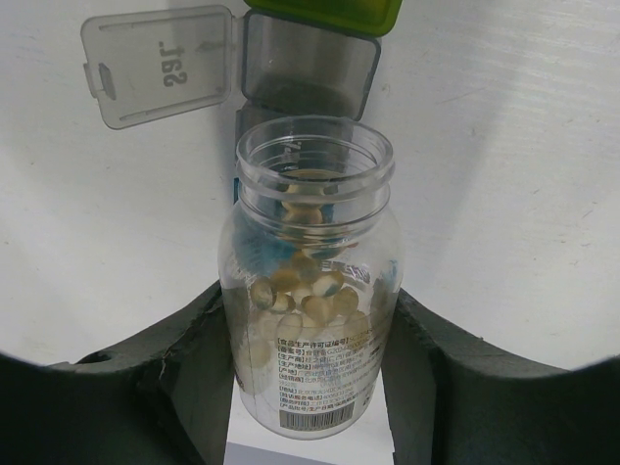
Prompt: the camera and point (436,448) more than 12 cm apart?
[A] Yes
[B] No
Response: [B]

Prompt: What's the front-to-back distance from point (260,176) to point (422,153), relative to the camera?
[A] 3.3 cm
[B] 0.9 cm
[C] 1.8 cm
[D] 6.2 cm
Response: [D]

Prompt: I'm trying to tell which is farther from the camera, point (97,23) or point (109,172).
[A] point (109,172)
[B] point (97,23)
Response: [A]

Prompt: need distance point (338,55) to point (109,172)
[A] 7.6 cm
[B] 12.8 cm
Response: [B]

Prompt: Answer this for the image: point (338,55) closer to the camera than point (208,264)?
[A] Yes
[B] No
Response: [A]

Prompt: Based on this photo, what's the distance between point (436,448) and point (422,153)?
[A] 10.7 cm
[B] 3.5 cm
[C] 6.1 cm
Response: [A]

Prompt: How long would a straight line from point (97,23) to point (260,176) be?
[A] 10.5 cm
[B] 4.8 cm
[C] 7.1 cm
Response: [B]

